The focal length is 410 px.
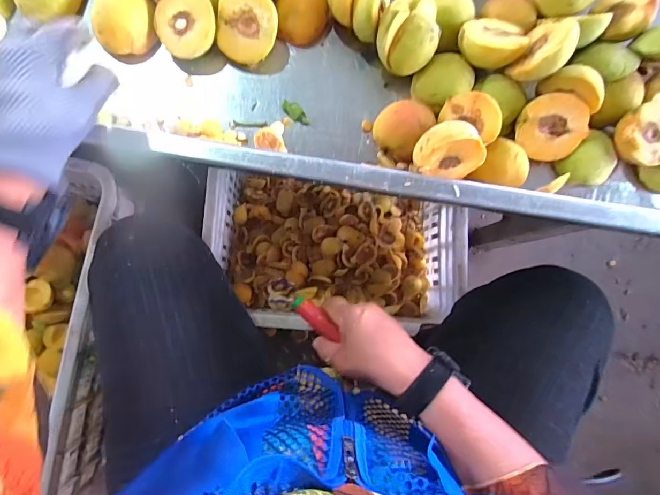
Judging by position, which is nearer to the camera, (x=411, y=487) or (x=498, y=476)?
(x=411, y=487)

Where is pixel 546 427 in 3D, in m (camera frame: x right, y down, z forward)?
(0.212, 0.180, 0.423)

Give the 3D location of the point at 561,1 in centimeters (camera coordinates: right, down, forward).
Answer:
(21.5, -23.0, 42.5)

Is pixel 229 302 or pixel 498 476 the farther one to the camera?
pixel 229 302

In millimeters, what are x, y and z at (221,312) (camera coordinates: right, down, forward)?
(-123, 74, 451)

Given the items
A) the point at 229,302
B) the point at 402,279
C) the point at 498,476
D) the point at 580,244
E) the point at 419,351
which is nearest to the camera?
the point at 498,476

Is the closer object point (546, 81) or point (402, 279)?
point (546, 81)

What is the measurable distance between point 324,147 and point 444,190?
0.129 metres

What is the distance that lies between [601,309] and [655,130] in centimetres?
17.4

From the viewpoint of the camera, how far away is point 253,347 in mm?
476

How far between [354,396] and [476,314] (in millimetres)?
196

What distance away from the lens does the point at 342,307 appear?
0.394m

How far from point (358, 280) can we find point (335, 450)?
0.347m

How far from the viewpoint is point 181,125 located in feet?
1.337

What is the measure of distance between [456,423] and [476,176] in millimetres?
239

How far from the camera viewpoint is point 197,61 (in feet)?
1.399

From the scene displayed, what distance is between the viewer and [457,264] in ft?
1.833

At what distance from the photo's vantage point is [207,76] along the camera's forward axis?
42.8cm

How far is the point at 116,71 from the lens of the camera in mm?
426

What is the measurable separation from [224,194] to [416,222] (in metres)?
0.305

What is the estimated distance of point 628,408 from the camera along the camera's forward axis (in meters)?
0.839

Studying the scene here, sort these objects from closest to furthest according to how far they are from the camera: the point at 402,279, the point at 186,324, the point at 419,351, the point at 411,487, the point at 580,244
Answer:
the point at 411,487
the point at 419,351
the point at 186,324
the point at 402,279
the point at 580,244

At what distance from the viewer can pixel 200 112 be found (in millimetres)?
422
